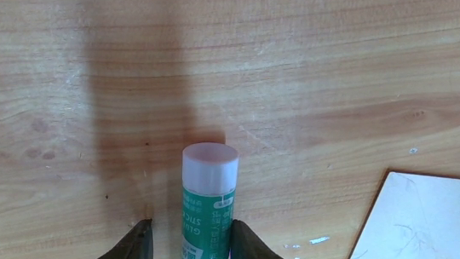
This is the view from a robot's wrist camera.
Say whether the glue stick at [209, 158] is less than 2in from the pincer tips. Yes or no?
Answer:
Yes.
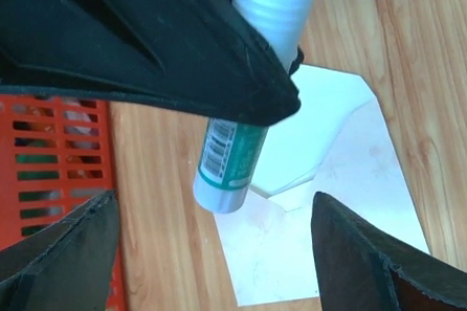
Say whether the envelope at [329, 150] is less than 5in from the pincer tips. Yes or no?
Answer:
No.
